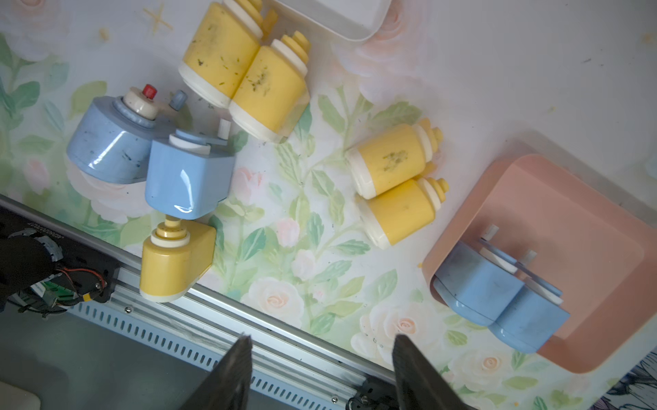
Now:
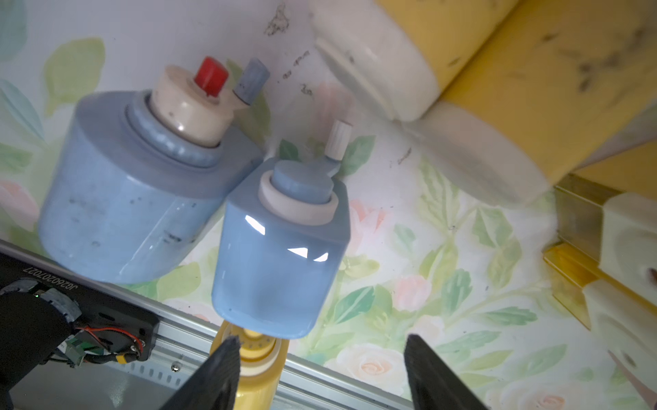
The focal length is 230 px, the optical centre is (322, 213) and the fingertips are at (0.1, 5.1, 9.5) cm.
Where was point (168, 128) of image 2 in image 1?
[130, 109]
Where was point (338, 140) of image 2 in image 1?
[222, 128]
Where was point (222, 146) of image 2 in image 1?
[154, 119]
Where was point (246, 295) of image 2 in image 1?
[160, 185]
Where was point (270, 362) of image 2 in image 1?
[180, 244]
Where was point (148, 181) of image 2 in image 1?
[115, 123]
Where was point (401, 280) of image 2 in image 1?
[280, 222]
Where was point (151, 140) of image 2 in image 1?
[121, 111]
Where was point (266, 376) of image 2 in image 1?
[179, 249]
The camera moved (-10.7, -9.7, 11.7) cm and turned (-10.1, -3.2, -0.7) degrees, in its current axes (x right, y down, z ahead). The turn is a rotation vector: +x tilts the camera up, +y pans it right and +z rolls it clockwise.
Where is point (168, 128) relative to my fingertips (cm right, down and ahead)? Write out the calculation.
Match in image 1: (130, 109)
Lens distortion: small, but non-square pixels can throw off triangulation
Depth by eye ≈ 8.3 cm
Right of the camera ≈ -5.6 cm
Down from the camera ≈ -2.9 cm
Offset = (right, down, depth) - fingertips = (-5.6, -2.9, 8.3) - (0.1, 5.1, 9.5) = (-5.7, -8.0, -1.2) cm
If I closed now, would that point be between the fingertips? no
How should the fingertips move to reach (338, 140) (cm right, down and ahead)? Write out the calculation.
Match in image 1: (222, 128)
Lens distortion: small
Corrected for the turn = (222, 128) rotated by (10.1, 3.2, 0.7) degrees = (230, 80)
Parallax in x = 230 - 338 = -108 px
Pixels from centre = 230 - 322 = -92 px
Depth = (focal length · move right - pixels from centre · move ahead) / parallax = (230 · (-10.7) - (-92) · 11.7) / (-108) = (-2461 - (-1076.4)) / (-108) = -1384.6 / (-108) = 12.8 cm
Right of the camera ≈ 0.9 cm
Down from the camera ≈ -3.7 cm
Offset = (right, down, depth) - fingertips = (0.9, -3.7, 12.8) - (0.1, 5.1, 9.5) = (0.8, -8.8, 3.3) cm
If I closed now, would that point be between the fingertips? no
